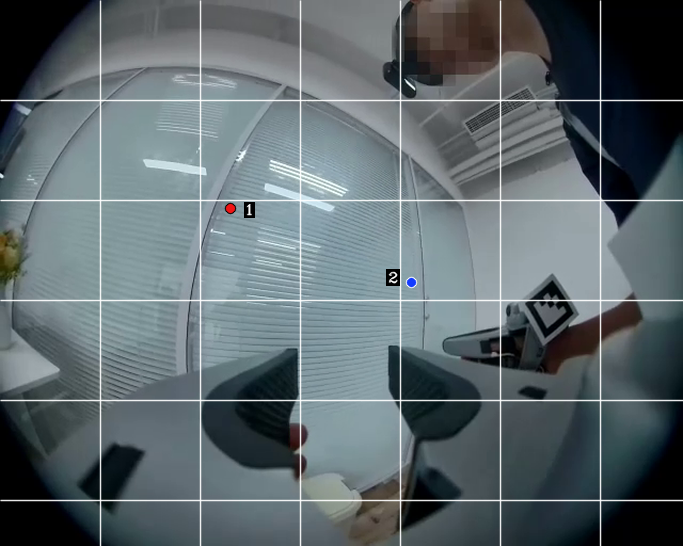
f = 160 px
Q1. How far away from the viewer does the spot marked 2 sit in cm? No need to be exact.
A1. 78

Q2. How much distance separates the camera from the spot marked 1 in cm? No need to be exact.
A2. 38

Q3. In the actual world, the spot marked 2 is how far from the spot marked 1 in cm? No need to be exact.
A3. 81

